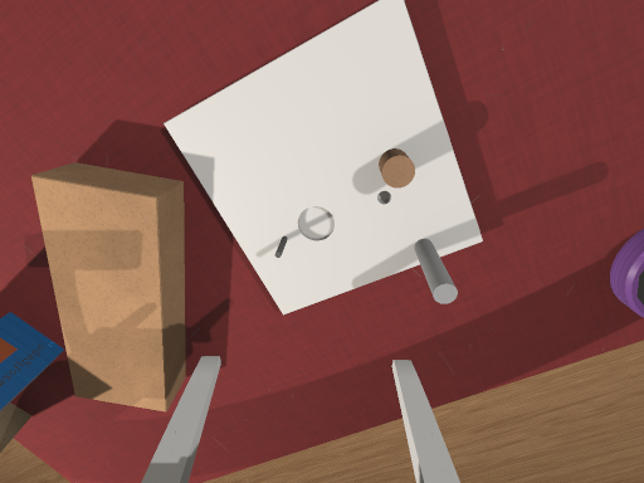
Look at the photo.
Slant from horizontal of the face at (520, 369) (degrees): 0
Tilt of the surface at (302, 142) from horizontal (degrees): 0
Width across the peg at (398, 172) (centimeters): 2
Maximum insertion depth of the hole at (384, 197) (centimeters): 1
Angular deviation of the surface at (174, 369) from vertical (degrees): 0
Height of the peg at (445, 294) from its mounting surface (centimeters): 7
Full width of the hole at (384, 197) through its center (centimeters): 1
